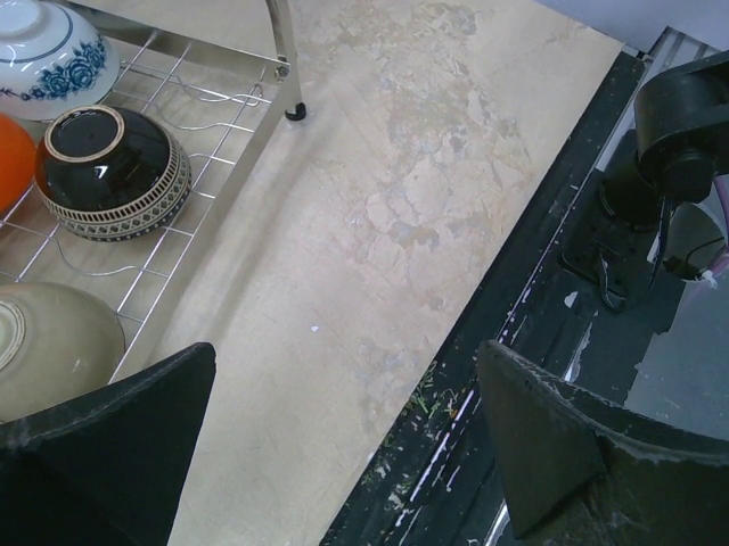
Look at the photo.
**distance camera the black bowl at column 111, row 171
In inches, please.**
About 12 in

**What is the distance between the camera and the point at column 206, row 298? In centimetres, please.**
About 38 cm

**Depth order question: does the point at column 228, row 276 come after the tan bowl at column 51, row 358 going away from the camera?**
Yep

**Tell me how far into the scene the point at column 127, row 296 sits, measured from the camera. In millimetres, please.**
About 359 mm

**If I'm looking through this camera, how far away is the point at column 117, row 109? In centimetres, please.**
About 33 cm

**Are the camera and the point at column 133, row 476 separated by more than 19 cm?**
Nope

